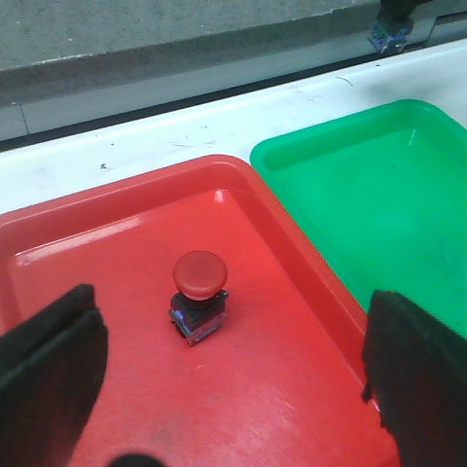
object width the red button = 3.6 cm
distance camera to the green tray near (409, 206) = 50.3 cm
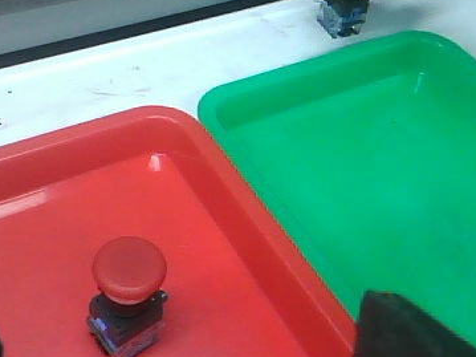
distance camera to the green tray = 50.6 cm
